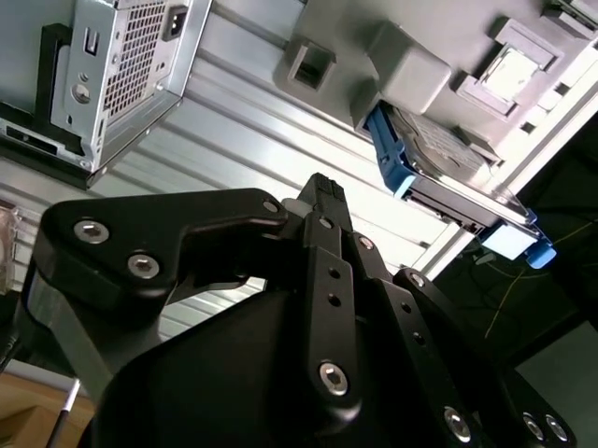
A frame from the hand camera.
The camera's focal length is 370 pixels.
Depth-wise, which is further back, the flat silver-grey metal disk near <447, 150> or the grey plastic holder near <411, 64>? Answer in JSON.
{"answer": "flat silver-grey metal disk"}
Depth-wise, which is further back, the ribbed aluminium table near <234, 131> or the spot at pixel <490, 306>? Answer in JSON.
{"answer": "spot at pixel <490, 306>"}
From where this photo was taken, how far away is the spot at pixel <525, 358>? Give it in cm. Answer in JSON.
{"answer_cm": 172.0}
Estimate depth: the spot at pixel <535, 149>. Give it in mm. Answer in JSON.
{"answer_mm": 355}
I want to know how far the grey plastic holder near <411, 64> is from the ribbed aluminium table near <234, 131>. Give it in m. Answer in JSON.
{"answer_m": 0.215}
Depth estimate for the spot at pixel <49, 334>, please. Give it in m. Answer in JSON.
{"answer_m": 0.080}
